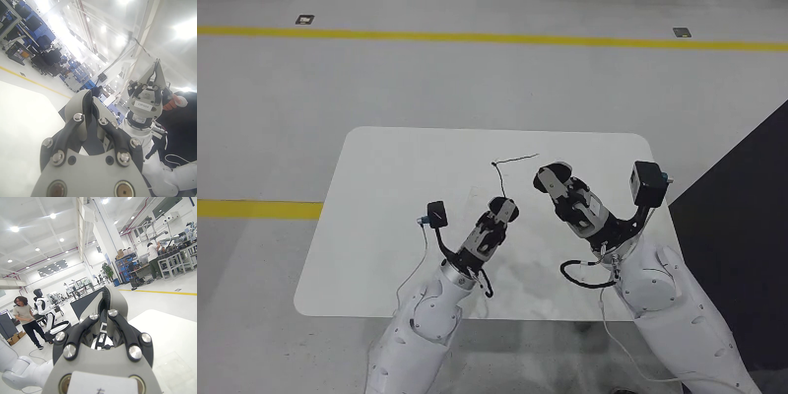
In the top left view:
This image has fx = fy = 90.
| shallower of the table at x=4, y=112 and point x=40, y=117 | The table at x=4, y=112. |
| extra camera distance point x=54, y=50 compared to point x=34, y=82 | 114 centimeters. |
| nearer the camera, point x=11, y=157 or point x=20, y=25 | Point x=11, y=157. |
